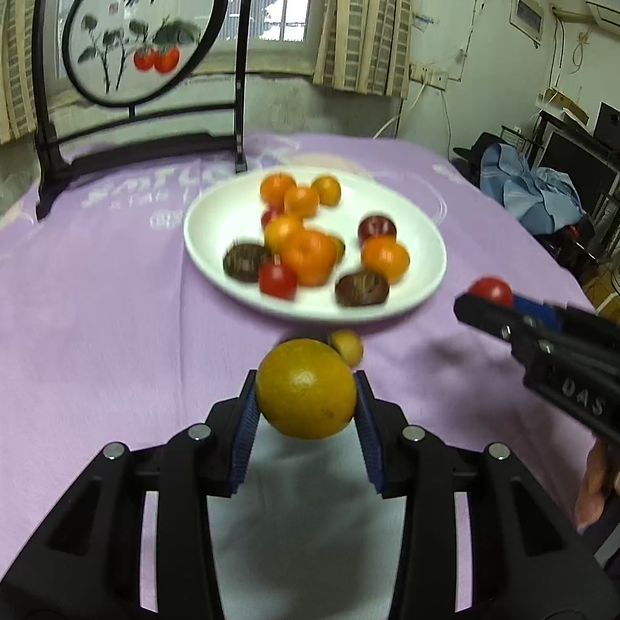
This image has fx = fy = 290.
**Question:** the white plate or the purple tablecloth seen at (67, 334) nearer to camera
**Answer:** purple tablecloth

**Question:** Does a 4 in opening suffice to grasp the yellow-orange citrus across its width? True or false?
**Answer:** true

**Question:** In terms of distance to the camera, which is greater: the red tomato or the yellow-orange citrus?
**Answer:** red tomato

